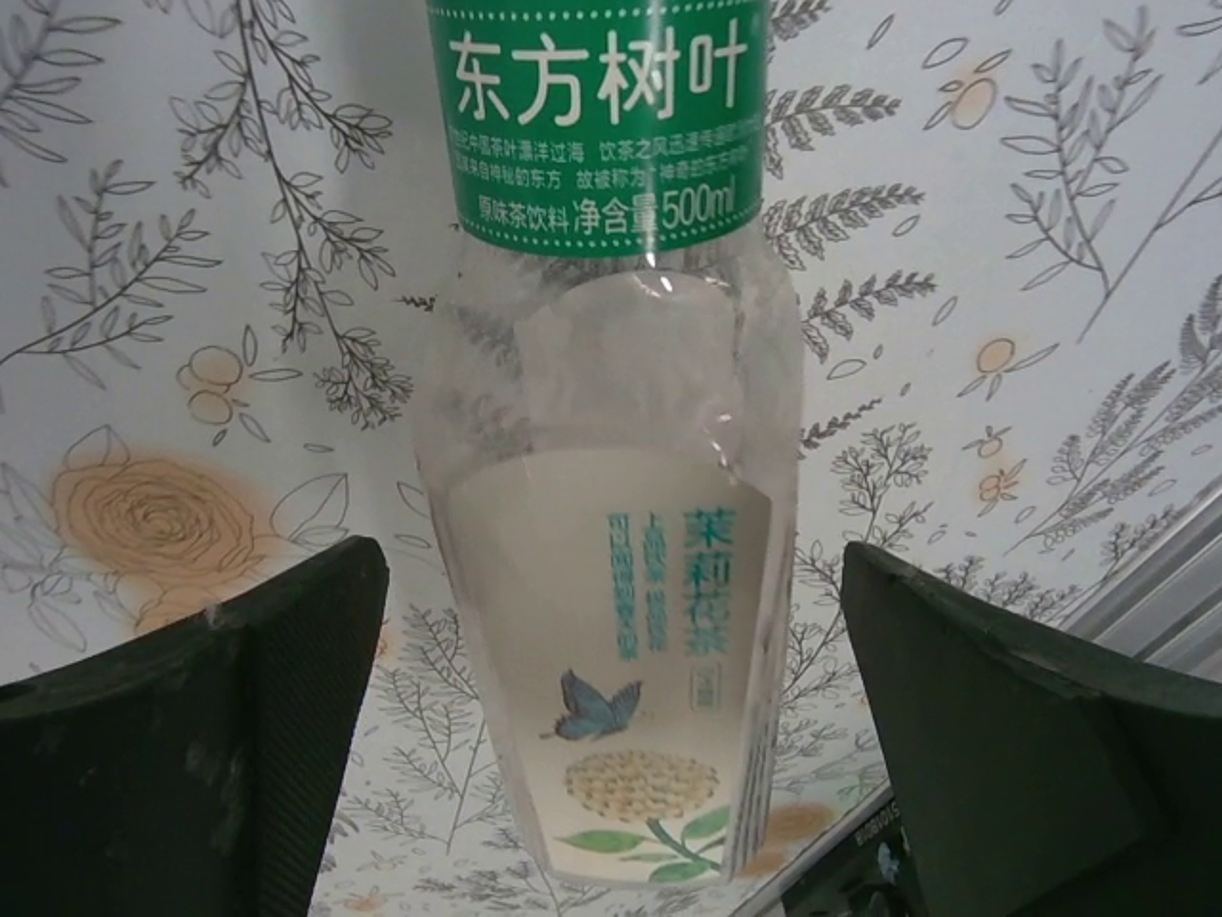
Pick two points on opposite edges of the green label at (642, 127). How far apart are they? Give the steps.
Actual size ≈ 3.7 cm
Opposite edges: (447, 127), (762, 127)
Size in pixels = 762 - 447 = 315 px
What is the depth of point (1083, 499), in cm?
19.6
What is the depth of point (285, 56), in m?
0.110
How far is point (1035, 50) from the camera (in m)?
0.121
